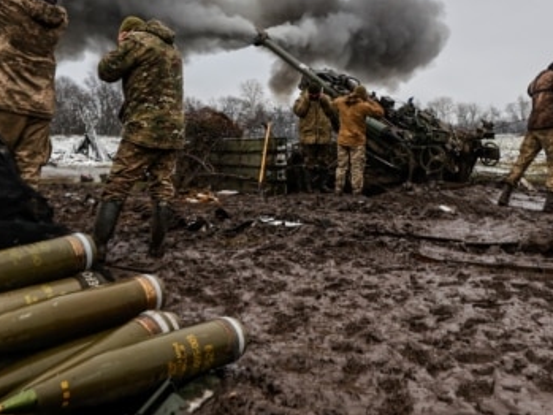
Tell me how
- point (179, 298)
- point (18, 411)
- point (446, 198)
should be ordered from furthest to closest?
point (446, 198) → point (179, 298) → point (18, 411)

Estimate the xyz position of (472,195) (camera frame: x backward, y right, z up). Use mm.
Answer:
(-9332, 3589, 231)

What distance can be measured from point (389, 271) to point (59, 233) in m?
2.47

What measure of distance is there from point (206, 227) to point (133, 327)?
3377 mm

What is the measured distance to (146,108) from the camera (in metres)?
3.78

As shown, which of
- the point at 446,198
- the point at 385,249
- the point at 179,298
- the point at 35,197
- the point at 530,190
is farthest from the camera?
the point at 530,190

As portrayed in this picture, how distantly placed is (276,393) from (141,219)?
4114 millimetres

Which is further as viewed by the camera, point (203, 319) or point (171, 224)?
point (171, 224)

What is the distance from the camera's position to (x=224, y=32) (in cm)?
1024

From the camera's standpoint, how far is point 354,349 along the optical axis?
2.45 metres

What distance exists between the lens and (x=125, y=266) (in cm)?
362

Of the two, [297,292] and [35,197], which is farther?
[297,292]

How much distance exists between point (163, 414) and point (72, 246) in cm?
88

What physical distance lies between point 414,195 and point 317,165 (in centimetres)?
183

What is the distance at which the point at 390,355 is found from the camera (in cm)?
239

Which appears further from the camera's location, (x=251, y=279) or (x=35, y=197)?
(x=251, y=279)

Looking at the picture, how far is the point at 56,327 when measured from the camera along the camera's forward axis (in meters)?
1.78

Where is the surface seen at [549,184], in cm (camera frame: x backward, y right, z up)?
(-722, 382, 33)

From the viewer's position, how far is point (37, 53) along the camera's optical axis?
3616 millimetres

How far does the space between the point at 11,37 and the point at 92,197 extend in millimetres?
4309

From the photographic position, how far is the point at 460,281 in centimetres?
364

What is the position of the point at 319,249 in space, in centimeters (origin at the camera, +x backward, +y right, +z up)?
(-450, 38, -37)

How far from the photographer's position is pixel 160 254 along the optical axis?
406 centimetres
